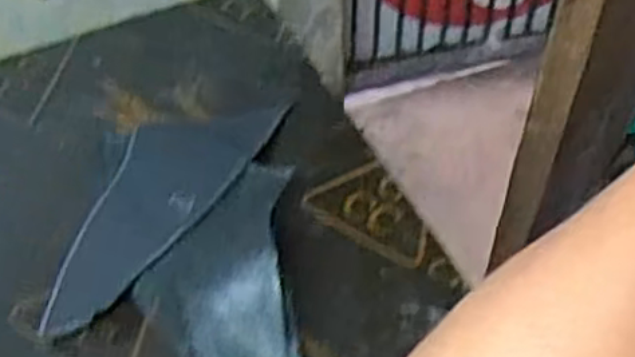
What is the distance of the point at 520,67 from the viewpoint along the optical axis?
1.643 meters

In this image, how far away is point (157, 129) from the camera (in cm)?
52.3

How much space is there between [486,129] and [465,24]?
29.4 centimetres

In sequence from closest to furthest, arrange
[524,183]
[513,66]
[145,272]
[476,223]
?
1. [145,272]
2. [524,183]
3. [476,223]
4. [513,66]

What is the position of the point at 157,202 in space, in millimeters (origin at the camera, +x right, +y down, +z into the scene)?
(-87, 13, 471)

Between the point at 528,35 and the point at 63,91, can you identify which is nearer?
the point at 63,91

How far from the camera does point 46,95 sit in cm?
55.2

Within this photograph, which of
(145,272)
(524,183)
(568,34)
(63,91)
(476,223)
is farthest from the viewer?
(476,223)

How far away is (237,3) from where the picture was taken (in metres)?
0.614

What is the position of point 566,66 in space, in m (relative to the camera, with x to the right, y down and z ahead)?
(0.272, -0.123, 0.931)

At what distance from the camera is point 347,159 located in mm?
513

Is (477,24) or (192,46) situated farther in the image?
(477,24)

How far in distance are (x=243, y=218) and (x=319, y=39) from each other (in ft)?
2.781

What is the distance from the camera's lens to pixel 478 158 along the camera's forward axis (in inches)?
57.03

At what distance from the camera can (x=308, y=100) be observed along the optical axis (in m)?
0.545

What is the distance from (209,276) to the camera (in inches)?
16.98

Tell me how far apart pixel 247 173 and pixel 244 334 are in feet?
0.338

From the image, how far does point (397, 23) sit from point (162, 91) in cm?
117.2

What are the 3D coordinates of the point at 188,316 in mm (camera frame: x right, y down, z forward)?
(-63, 68, 423)

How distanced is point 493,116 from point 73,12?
2.514 ft

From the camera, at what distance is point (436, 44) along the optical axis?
1720 mm

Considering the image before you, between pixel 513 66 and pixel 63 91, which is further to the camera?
pixel 513 66

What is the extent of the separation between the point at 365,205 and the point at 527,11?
51.75 inches
